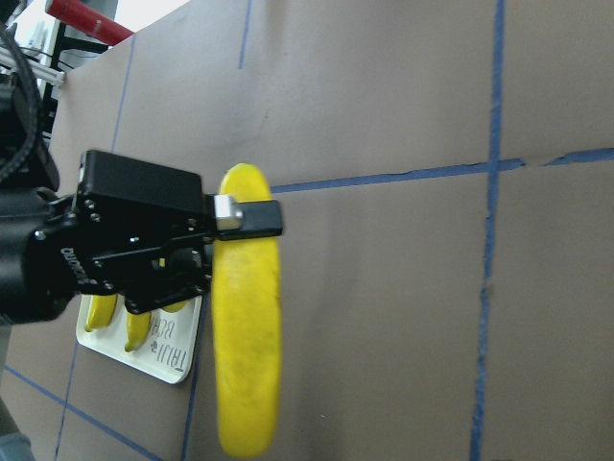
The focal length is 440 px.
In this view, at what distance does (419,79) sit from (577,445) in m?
0.365

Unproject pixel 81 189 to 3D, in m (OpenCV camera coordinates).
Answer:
(-0.116, -0.020, 0.226)

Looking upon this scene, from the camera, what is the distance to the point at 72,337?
91.5 cm

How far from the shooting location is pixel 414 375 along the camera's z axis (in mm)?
422

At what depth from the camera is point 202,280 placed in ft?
0.971

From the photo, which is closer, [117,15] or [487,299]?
[487,299]

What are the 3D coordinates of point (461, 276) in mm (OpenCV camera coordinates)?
(142, 44, 410)

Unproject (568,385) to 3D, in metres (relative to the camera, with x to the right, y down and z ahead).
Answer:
(0.200, 0.121, 0.341)

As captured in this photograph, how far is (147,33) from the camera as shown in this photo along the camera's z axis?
0.957 m

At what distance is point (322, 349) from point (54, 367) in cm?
73.1

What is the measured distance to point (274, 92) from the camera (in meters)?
0.636

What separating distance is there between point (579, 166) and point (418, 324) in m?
0.196

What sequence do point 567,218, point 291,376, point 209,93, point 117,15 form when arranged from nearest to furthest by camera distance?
1. point 567,218
2. point 291,376
3. point 209,93
4. point 117,15

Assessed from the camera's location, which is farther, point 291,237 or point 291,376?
point 291,237

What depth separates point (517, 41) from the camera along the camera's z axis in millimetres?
417

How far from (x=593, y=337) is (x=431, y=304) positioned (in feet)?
0.437

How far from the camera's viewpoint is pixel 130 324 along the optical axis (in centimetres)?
71.3

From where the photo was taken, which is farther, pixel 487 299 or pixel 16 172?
pixel 487 299

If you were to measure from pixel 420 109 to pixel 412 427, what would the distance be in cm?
32.0

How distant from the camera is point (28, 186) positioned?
0.259 metres

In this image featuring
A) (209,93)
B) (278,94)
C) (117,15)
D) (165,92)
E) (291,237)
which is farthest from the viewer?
(117,15)

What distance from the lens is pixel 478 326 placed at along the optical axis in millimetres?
392

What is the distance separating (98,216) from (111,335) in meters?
0.652
